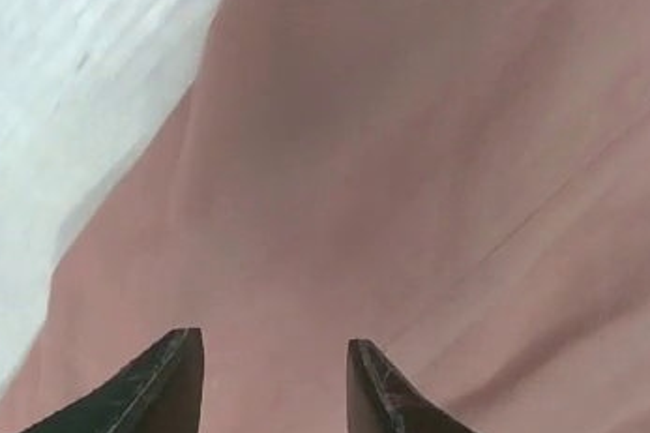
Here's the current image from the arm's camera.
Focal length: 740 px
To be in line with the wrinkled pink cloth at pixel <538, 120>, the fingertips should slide 65 mm right.
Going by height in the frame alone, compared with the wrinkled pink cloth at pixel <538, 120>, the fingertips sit lower.
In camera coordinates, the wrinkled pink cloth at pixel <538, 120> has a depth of 184 mm.
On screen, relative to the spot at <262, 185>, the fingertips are lower.
